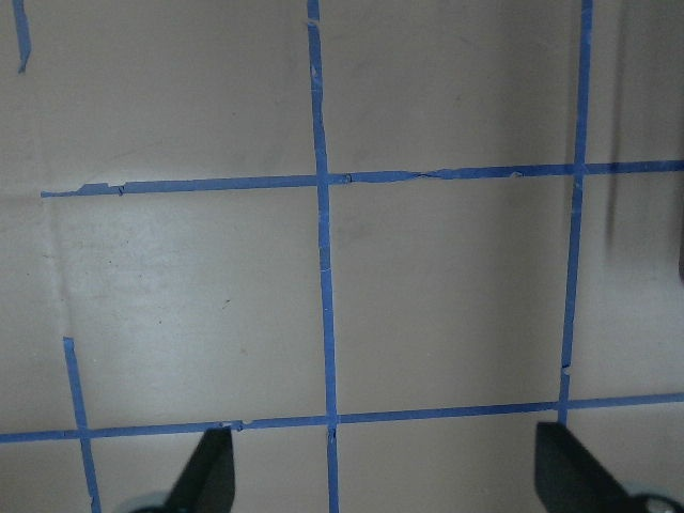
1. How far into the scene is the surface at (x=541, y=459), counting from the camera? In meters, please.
0.140m.
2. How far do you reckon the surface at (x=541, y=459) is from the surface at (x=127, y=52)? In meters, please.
0.434m.
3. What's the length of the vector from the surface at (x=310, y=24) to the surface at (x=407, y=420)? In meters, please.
0.386m.
